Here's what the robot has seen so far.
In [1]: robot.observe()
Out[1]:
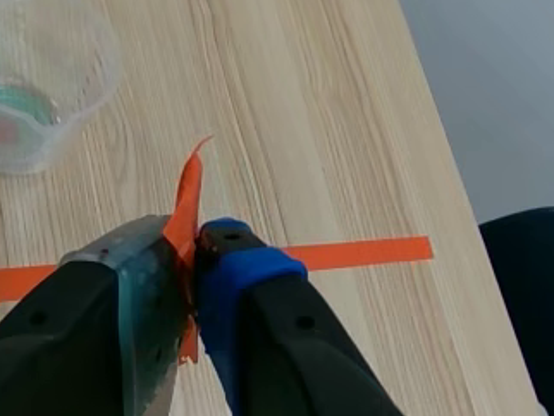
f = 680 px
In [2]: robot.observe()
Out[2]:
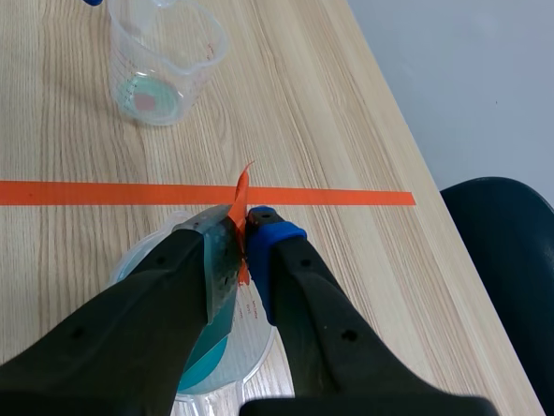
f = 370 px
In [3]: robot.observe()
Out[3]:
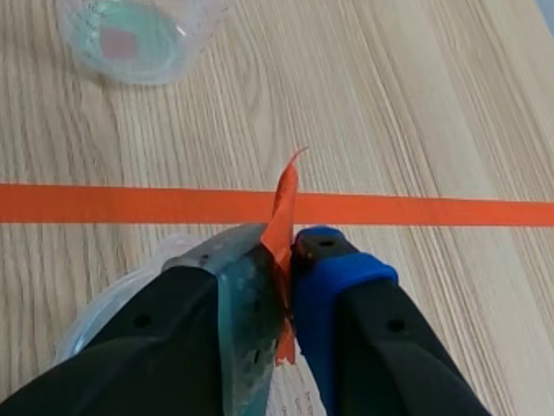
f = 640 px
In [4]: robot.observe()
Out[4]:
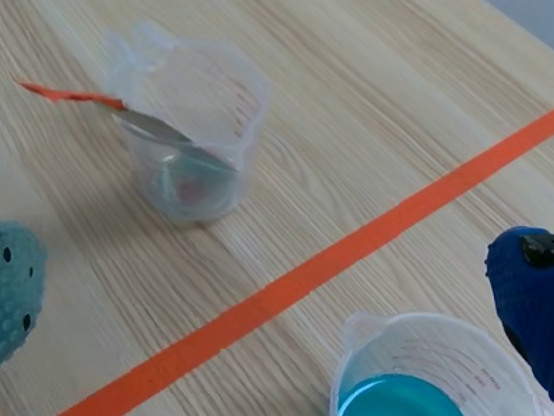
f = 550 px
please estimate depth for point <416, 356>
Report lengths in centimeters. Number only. 26.8
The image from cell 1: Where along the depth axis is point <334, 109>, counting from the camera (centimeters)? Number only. 57.6
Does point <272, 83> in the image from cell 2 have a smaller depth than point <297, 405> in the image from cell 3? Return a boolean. False
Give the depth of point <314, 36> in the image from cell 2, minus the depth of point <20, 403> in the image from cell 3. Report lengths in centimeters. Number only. 48.7
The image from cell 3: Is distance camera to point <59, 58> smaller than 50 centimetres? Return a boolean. True
